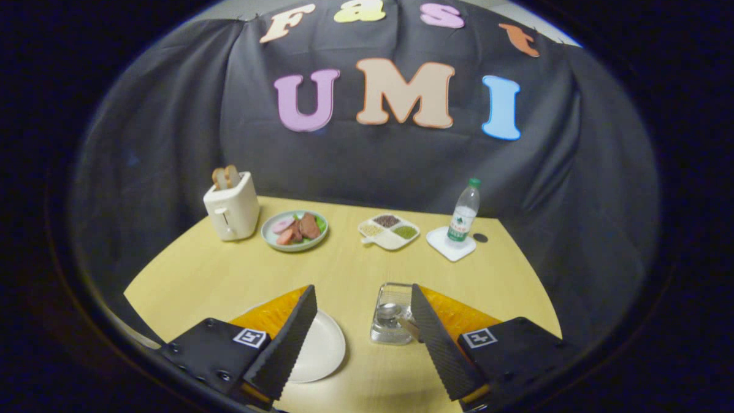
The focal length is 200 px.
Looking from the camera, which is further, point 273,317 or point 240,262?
point 240,262

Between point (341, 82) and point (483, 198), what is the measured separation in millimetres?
742

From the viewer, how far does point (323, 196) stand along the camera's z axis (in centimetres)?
84.8

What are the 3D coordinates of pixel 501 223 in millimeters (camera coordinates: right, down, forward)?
(578, 78, 720)

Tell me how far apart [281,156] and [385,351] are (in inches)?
33.37

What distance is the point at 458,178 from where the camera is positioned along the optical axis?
0.694 m

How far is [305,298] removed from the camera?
0.113 m

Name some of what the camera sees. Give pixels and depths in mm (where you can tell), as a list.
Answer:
- white plate [324, 350]: 249 mm
- white toaster [232, 207]: 497 mm
- water bottle [464, 218]
- table [354, 270]: 451 mm
- wire cutlery holder [390, 316]

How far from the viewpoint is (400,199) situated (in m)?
0.787

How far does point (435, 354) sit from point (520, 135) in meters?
0.818

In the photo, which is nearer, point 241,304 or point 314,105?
point 241,304

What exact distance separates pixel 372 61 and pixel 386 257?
2.439ft

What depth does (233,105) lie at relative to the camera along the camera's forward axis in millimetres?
678

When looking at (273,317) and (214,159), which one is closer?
(273,317)

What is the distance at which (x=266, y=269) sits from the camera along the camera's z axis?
1.436 ft

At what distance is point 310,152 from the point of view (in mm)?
755

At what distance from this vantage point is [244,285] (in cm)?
37.7

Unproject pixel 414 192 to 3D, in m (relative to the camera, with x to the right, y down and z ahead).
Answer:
(0.185, -0.063, 0.761)
